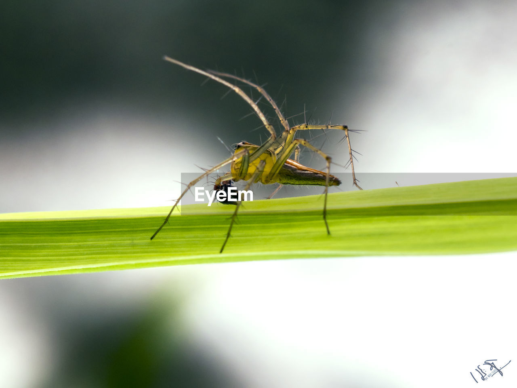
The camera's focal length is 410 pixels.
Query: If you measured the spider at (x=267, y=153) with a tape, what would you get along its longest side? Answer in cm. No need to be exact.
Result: Best guess, 2 centimeters.
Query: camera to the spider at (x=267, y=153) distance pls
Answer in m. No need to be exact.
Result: Somewhere near 0.03 meters.
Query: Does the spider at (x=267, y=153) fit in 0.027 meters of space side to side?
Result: yep
